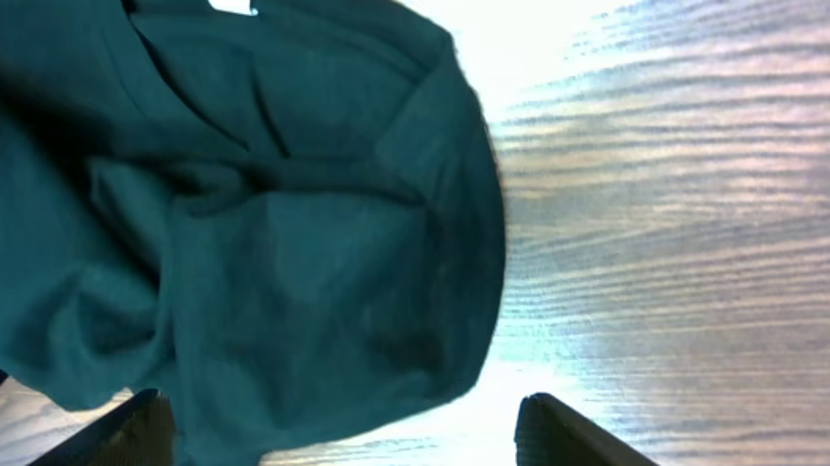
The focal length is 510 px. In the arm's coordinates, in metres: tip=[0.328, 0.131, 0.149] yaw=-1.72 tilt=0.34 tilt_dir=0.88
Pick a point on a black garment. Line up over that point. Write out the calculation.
Black garment: at (206, 172)
Going straight down, the gripper lands at: (437, 235)
Offset right in the picture ≈ -0.113 m
Offset up in the picture ≈ 0.021 m
Picture right, in the arm's axes = (cos(yaw), sin(yaw)) = (cos(-1.72), sin(-1.72)) = (-0.149, -0.989)
Picture up, in the arm's axes = (-sin(yaw), cos(yaw)) = (0.989, -0.149)
Move = offset right × picture right + offset up × picture up = -0.113 × (-0.149, -0.989) + 0.021 × (0.989, -0.149) = (0.038, 0.109) m
Target = tip + move = (0.328, 0.131) + (0.038, 0.109) = (0.366, 0.240) m
Length of the move = √(0.038² + 0.109²) = 0.115 m
Lined up to begin with (within 0.02 m)? 0.115 ≥ 0.02, so no
